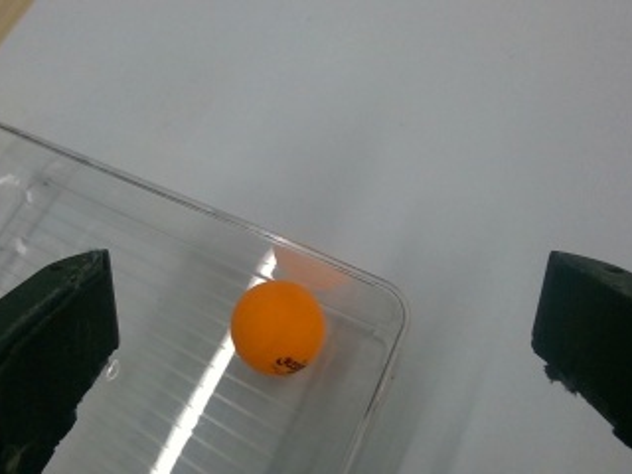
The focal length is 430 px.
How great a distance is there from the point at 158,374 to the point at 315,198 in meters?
0.123

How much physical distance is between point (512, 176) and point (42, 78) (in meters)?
0.331

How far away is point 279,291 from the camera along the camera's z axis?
0.180 metres

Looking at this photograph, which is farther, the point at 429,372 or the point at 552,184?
the point at 552,184

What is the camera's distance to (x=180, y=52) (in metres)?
0.294

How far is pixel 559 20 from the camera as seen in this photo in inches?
9.92

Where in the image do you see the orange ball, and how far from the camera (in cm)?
[279,328], 17.1 cm

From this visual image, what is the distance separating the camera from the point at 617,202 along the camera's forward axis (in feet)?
0.689

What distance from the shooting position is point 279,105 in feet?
0.863

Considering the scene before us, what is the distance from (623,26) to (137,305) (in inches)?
12.02

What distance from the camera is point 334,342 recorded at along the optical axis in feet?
0.676

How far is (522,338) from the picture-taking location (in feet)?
0.639

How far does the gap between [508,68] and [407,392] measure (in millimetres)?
184

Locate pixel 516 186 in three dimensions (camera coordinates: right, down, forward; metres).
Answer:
(0.100, -0.025, 0.221)

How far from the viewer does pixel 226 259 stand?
0.231 meters

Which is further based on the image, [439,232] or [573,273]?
[439,232]

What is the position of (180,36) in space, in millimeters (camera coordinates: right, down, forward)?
(-97, -144, 300)

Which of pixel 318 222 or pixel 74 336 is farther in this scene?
pixel 318 222
